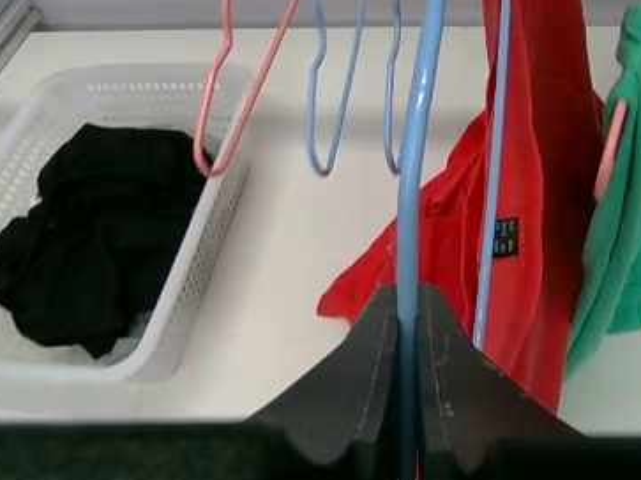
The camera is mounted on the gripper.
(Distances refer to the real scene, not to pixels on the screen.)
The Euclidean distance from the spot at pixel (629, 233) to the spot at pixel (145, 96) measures sixty centimetres.
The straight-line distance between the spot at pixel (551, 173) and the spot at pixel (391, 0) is sixty-four centimetres.
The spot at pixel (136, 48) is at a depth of ninety-eight centimetres.
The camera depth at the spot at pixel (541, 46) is twenty-seven centimetres.
